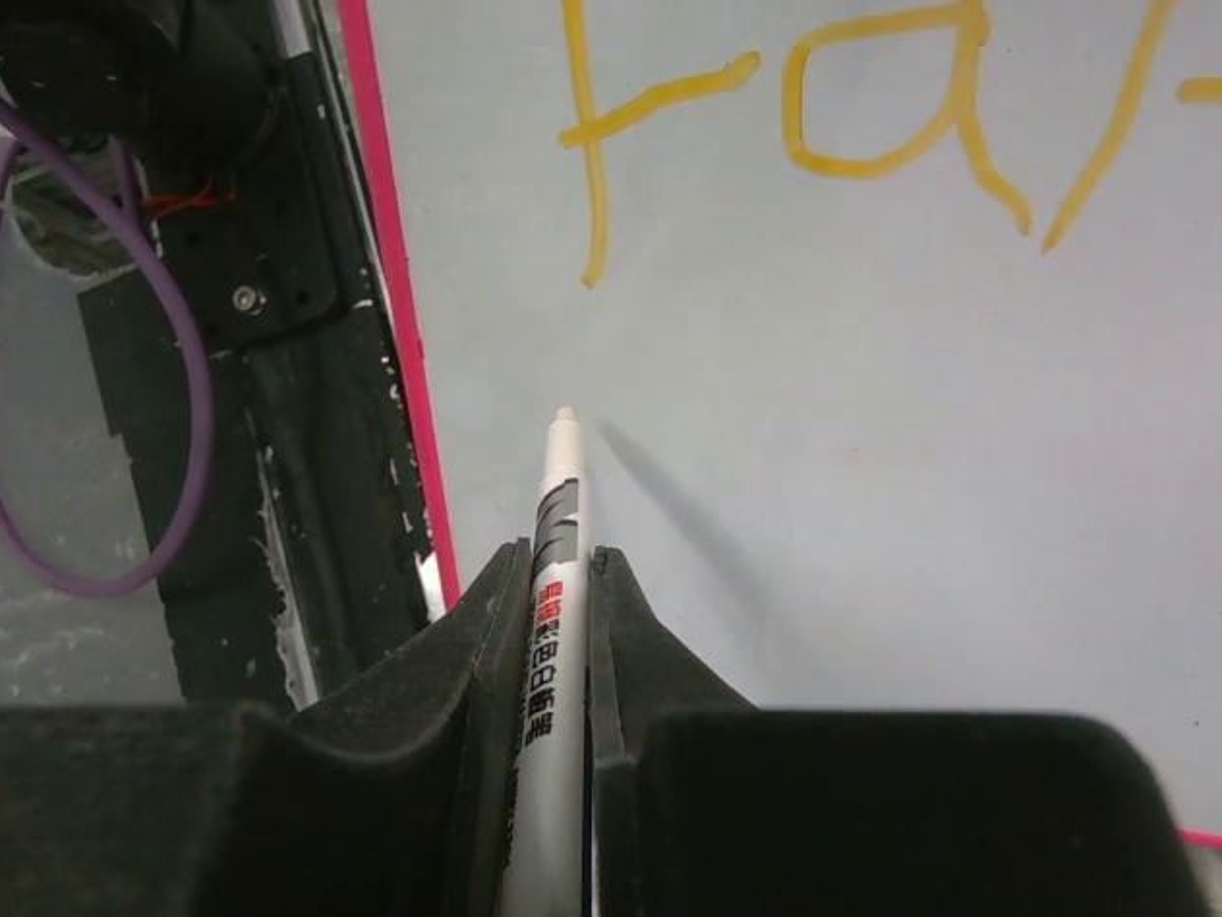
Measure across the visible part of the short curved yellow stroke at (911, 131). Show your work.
Physical size ≈ 3.2 cm
Edge pixels: (790, 156), (980, 118)
Size in pixels = √((980 − 790)² + (156 − 118)²) = 194 px
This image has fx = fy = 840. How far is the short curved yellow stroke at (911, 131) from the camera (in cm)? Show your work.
Distance = focal length × physical size / size in pixels = 840 × 3.2 / 194 = 13.9 cm
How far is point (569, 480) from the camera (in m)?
0.158
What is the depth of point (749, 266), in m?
0.167
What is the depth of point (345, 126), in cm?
34.7
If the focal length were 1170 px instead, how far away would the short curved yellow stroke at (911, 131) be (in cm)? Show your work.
Distance = focal length × physical size / size in pixels = 1170 × 3.2 / 194 = 19.3 cm
